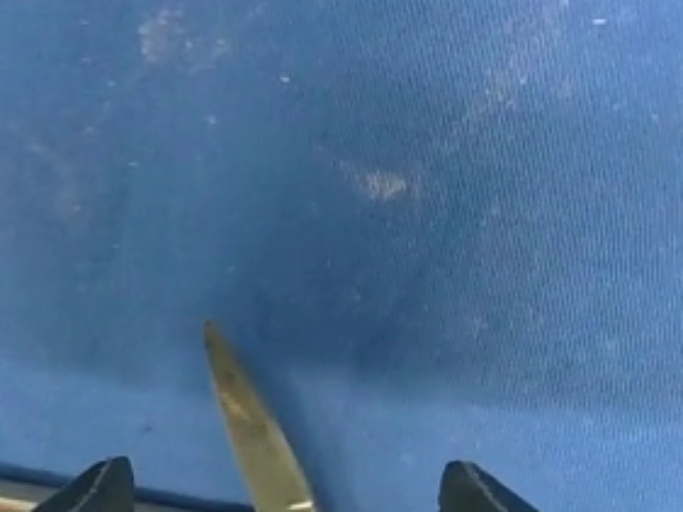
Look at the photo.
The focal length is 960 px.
By my estimate, the point at (324, 353) is 16 centimeters from the camera.
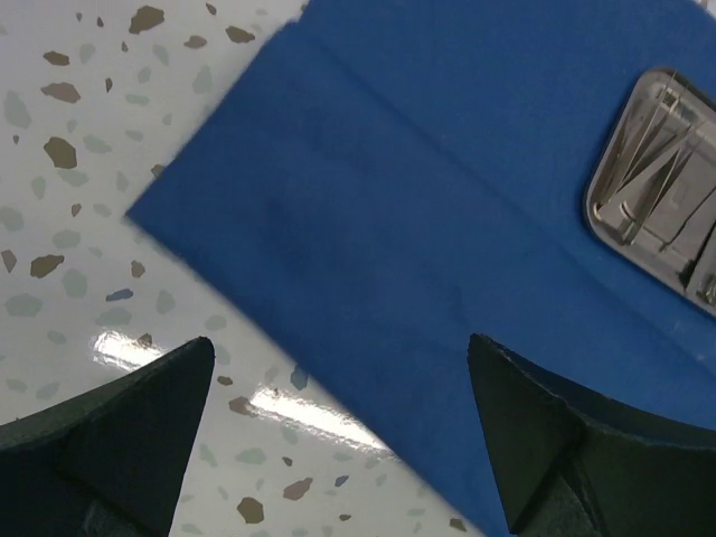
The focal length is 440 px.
By my estimate, the tray located at (660, 196) is 38 centimeters from the camera.
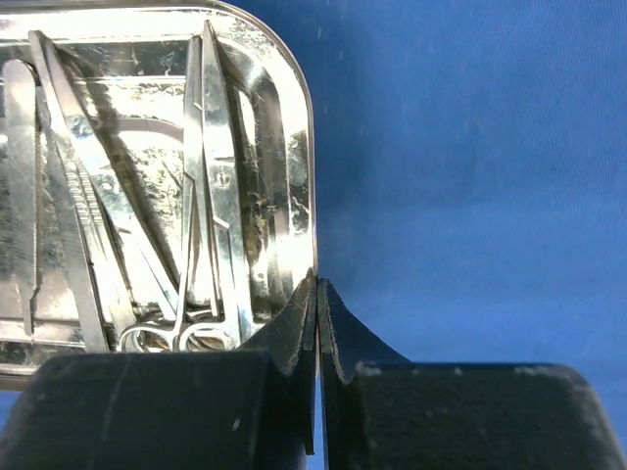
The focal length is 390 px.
By my estimate, the point at (87, 224) is 15 centimeters from the camera.
